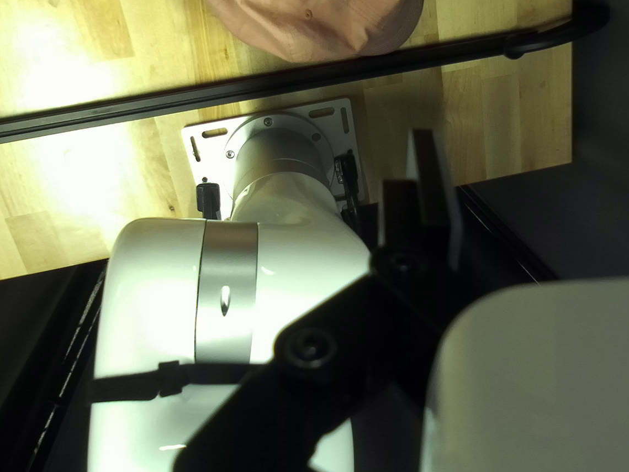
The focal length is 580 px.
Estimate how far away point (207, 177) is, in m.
0.662
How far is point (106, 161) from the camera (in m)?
0.643
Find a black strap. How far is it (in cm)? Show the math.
Pixel: (130, 388)
Opposite edges: (91, 393), (248, 364)
Size in pixels = sqrt((248 - 91)^2 + (393 - 364)^2) = 160 px
Real size: about 9.6 cm
Distance from the camera = focal length * real size / size in pixels = 580 * 9.6 / 160 = 34.8 cm
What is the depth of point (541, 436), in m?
0.061
